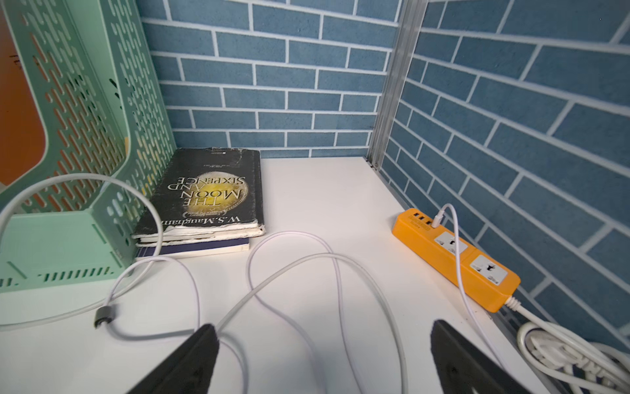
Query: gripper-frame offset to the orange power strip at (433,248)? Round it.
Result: 16cm to the right, 10cm down and 19cm forward
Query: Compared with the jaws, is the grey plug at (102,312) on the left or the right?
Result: left
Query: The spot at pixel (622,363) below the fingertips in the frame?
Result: yes
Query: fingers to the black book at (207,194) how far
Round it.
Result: 30cm
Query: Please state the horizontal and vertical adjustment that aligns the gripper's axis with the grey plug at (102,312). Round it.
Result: 21cm to the left and 10cm down
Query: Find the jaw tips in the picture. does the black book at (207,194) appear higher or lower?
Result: higher
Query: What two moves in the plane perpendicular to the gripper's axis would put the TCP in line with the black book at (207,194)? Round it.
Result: 17cm to the left and 5cm down
